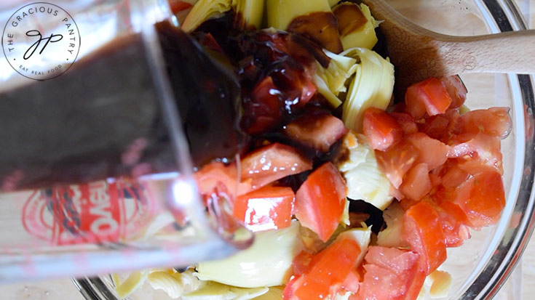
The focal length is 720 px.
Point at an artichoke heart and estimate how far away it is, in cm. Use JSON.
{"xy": [258, 261], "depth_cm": 29.4}
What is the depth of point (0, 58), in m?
0.24
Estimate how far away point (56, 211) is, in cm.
21.2
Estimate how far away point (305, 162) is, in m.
0.27
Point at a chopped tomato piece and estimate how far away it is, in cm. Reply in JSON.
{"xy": [322, 200], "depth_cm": 27.0}
